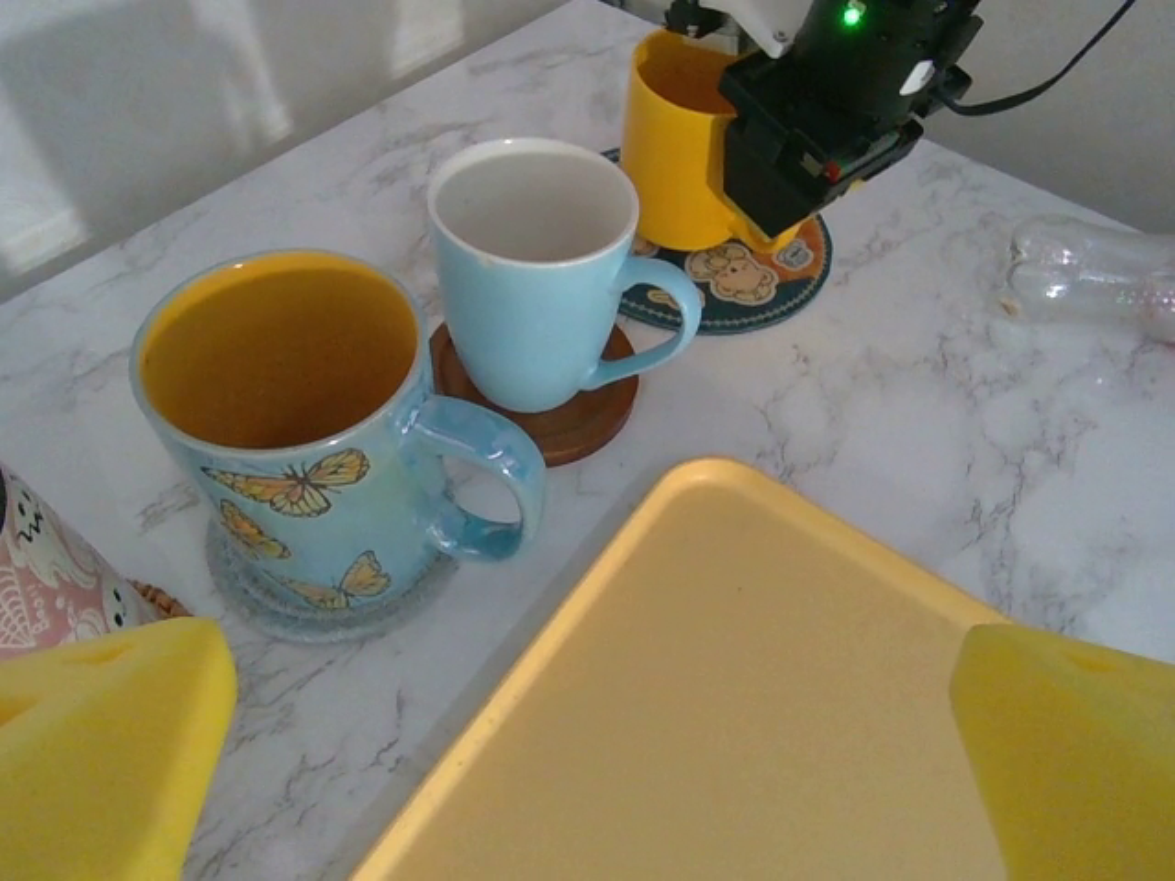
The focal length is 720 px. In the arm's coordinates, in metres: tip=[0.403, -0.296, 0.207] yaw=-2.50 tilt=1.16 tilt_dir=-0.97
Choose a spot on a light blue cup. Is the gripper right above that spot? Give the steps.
Light blue cup: pixel (535, 276)
Where the gripper would land: (547, 852)
Gap right in the image: about -0.015 m
Gap up in the image: about 0.169 m
Image right, in the arm's axes = (cos(yaw), sin(yaw)) = (cos(-2.50), sin(-2.50)) = (-0.801, -0.598)
Image up, in the arm's axes = (-sin(yaw), cos(yaw)) = (0.598, -0.801)
Move = gap right * image right + gap up * image up = -0.015 * (-0.801, -0.598) + 0.169 * (0.598, -0.801) = (0.113, -0.126) m
Goal = tip + move = (0.403, -0.296) + (0.113, -0.126) = (0.516, -0.422) m
Length of the move = sqrt(0.113^2 + (-0.126)^2) = 0.169 m
Lined up (within 0.02 m)? 0.169 >= 0.02, so no
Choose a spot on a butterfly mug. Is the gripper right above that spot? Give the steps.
Butterfly mug: pixel (294, 423)
Where the gripper would land: (547, 852)
Gap right in the image: about -0.109 m
Gap up in the image: about 0.143 m
Image right, in the arm's axes = (cos(yaw), sin(yaw)) = (cos(-2.50), sin(-2.50)) = (-0.801, -0.598)
Image up, in the arm's axes = (-sin(yaw), cos(yaw)) = (0.598, -0.801)
Move = gap right * image right + gap up * image up = -0.109 * (-0.801, -0.598) + 0.143 * (0.598, -0.801) = (0.173, -0.049) m
Goal = tip + move = (0.403, -0.296) + (0.173, -0.049) = (0.576, -0.345) m
Length of the move = sqrt(0.173^2 + (-0.049)^2) = 0.180 m
Lined up (within 0.02 m)? 0.180 >= 0.02, so no
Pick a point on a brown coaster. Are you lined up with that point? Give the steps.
Brown coaster: pixel (575, 419)
Where the gripper would land: (547, 852)
Gap right in the image: about 0.006 m
Gap up in the image: about 0.184 m
Image right, in the arm's axes = (cos(yaw), sin(yaw)) = (cos(-2.50), sin(-2.50)) = (-0.801, -0.598)
Image up, in the arm's axes = (-sin(yaw), cos(yaw)) = (0.598, -0.801)
Move = gap right * image right + gap up * image up = 0.006 * (-0.801, -0.598) + 0.184 * (0.598, -0.801) = (0.105, -0.151) m
Goal = tip + move = (0.403, -0.296) + (0.105, -0.151) = (0.508, -0.447) m
Length of the move = sqrt(0.105^2 + (-0.151)^2) = 0.184 m
Lined up (within 0.02 m)? 0.184 >= 0.02, so no
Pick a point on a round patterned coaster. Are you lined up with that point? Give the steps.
Round patterned coaster: pixel (753, 287)
Where the gripper would land: (547, 852)
Gap right in the image: about 0.110 m
Gap up in the image: about 0.294 m
Image right, in the arm's axes = (cos(yaw), sin(yaw)) = (cos(-2.50), sin(-2.50)) = (-0.801, -0.598)
Image up, in the arm's axes = (-sin(yaw), cos(yaw)) = (0.598, -0.801)
Move = gap right * image right + gap up * image up = 0.110 * (-0.801, -0.598) + 0.294 * (0.598, -0.801) = (0.088, -0.301) m
Goal = tip + move = (0.403, -0.296) + (0.088, -0.301) = (0.491, -0.597) m
Length of the move = sqrt(0.088^2 + (-0.301)^2) = 0.314 m
Lined up (within 0.02 m)? 0.314 >= 0.02, so no
